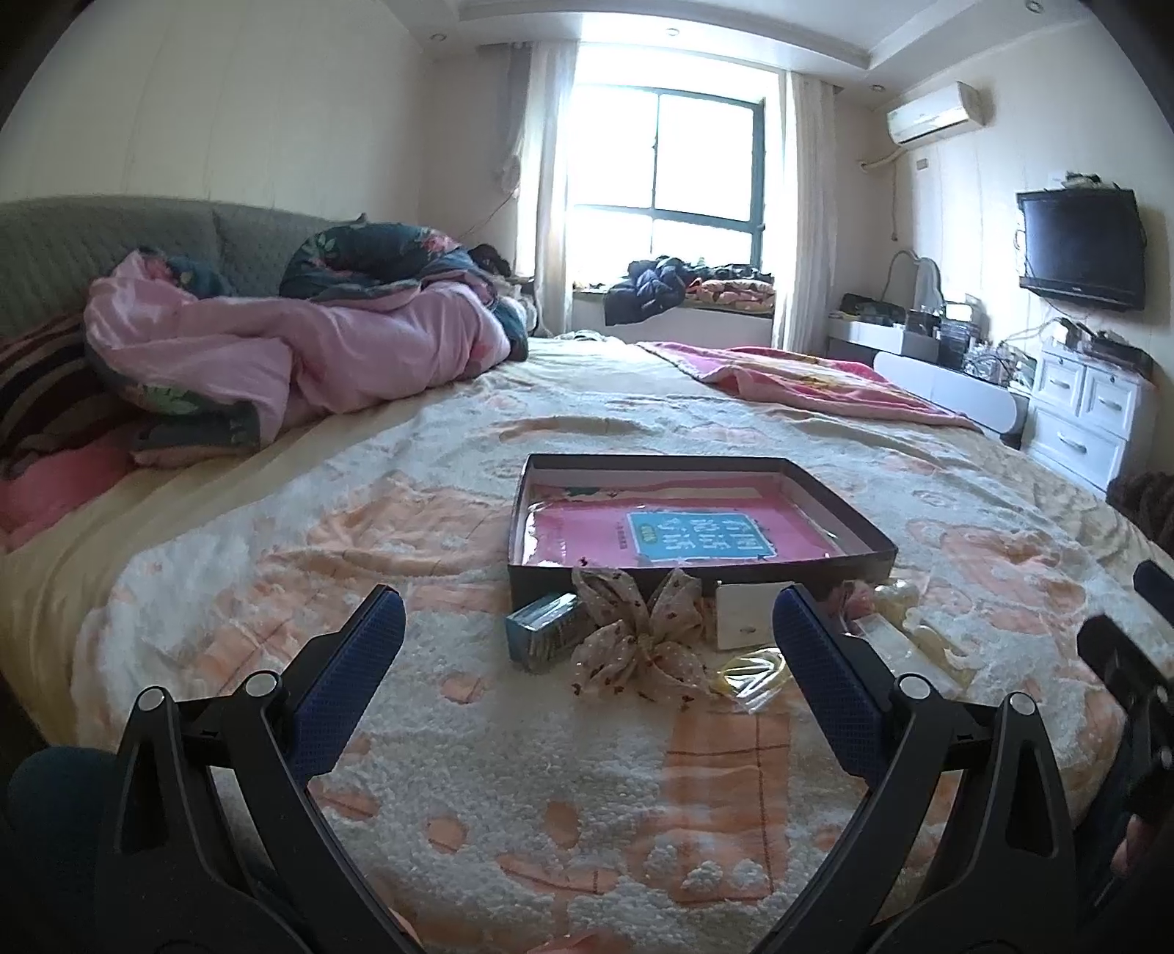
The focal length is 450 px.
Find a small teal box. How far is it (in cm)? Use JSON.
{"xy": [547, 632], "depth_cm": 23.3}
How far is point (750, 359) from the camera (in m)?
1.44
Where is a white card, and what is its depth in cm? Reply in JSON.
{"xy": [745, 624], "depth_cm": 26.0}
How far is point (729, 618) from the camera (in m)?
0.26
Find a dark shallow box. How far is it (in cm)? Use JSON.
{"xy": [843, 505], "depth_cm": 38.2}
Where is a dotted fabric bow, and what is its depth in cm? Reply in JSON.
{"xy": [638, 646], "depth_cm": 23.3}
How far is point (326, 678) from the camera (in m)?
0.07
